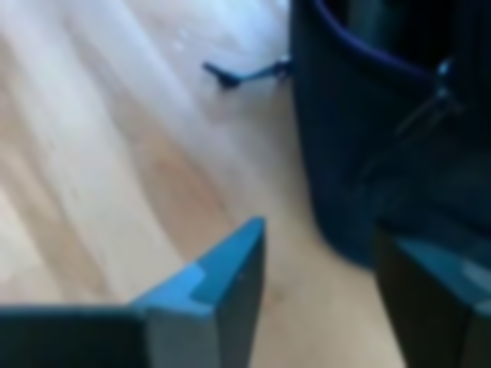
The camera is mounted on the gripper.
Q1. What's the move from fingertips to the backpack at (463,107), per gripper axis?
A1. Right 3.5 centimeters; up 4.0 centimeters; back 0.5 centimeters.

